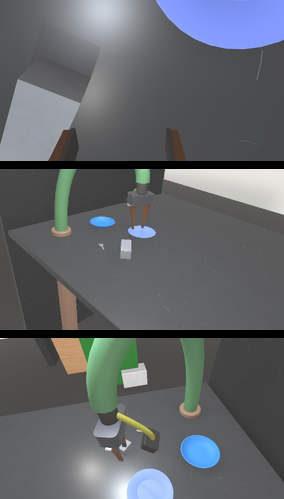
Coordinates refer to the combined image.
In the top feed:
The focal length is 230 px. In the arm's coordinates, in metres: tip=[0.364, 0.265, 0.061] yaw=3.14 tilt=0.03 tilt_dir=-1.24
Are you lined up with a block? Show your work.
Block: pixel (41, 110)
Going straight down, the gripper lands at: (129, 64)
Offset right in the image ≈ -0.062 m
Offset up in the image ≈ -0.018 m
Image right, in the arm's axes = (cos(yaw), sin(yaw)) = (cos(3.14), sin(3.14)) = (-1.000, 0.002)
Image up, in the arm's axes = (-sin(yaw), cos(yaw)) = (-0.002, -1.000)
Move = offset right × image right + offset up × image up = -0.062 × (-1.000, 0.002) + (-0.018) × (-0.002, -1.000) = (0.062, 0.018) m
Goal = tip + move = (0.364, 0.265) + (0.062, 0.018) = (0.426, 0.283) m
Distance to move = √(0.062² + 0.018²) = 0.065 m
Lined up (within 0.02 m)? 0.065 ≥ 0.02, so no
